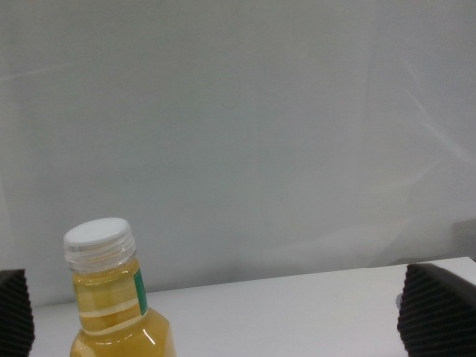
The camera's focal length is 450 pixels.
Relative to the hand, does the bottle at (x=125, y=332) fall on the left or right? left
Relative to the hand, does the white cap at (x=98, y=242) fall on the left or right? left
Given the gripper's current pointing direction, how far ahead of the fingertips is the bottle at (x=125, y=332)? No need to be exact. approximately 10 cm
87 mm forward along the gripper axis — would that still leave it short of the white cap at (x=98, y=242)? yes
